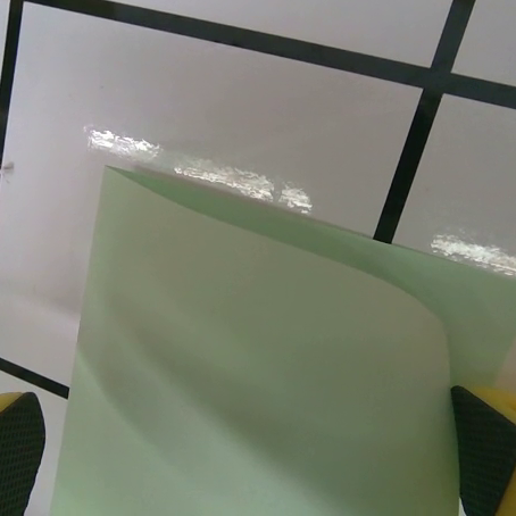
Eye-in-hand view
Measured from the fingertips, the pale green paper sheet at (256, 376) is 16 mm away.
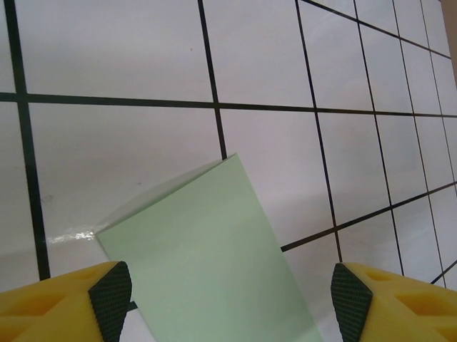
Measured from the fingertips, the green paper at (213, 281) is 73 mm away.
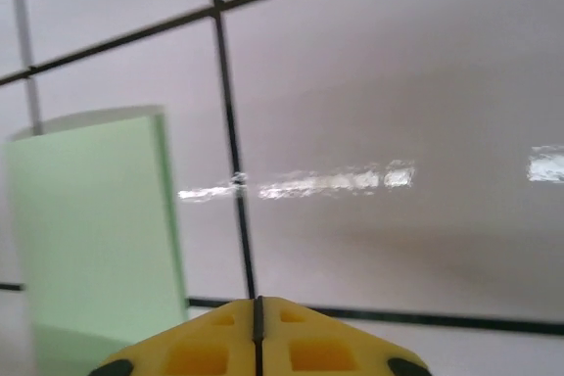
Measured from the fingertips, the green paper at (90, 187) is 101 mm away.
